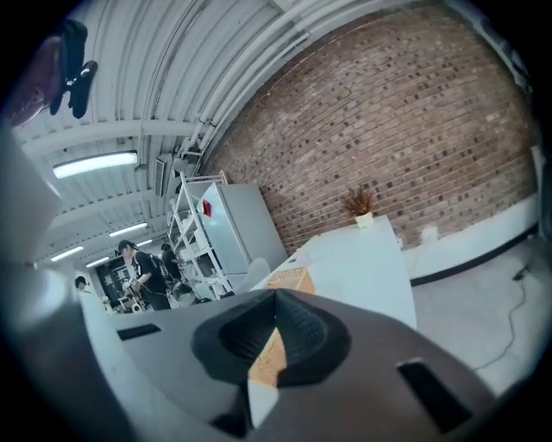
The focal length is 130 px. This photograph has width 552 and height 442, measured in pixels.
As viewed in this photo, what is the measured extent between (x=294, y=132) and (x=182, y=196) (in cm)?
163.2

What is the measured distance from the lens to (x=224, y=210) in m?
1.046

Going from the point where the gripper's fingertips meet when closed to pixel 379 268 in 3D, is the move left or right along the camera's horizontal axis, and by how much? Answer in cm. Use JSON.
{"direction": "right", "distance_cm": 32.9}

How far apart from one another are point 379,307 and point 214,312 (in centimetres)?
33.2

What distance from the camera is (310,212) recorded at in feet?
4.155

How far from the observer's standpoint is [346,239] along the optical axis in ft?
2.335

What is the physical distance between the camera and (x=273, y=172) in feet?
4.525

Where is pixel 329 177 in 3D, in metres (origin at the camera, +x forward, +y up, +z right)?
(1.064, 0.400, 0.465)

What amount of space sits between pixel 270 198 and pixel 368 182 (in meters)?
1.014

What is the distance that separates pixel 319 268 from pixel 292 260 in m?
0.262

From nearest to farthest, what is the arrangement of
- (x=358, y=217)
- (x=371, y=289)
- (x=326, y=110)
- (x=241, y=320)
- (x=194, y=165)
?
(x=241, y=320) < (x=371, y=289) < (x=358, y=217) < (x=326, y=110) < (x=194, y=165)

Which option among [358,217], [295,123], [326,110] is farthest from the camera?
[295,123]

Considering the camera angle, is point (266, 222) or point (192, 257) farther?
point (192, 257)

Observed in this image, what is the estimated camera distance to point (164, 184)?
2.158 m

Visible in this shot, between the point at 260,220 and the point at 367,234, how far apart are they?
3.210 feet

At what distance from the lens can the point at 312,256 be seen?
2.304 ft

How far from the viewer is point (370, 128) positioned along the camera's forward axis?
75.4 cm

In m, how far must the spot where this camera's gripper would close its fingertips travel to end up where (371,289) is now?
0.332

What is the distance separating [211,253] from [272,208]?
870mm

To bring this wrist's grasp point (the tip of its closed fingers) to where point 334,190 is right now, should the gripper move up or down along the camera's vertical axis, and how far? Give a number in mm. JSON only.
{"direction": "up", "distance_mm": 339}

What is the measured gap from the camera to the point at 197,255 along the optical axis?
1712mm

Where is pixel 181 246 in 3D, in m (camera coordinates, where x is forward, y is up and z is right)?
(2.769, -0.584, -2.357)

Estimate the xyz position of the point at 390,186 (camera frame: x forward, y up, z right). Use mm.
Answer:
(799, 285, 875)

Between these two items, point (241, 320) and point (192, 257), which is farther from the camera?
point (192, 257)

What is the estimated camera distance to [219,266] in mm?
1410

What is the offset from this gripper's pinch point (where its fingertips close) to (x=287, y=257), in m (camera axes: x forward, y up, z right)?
(1.380, -0.354, 0.131)

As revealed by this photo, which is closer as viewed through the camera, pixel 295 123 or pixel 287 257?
pixel 295 123
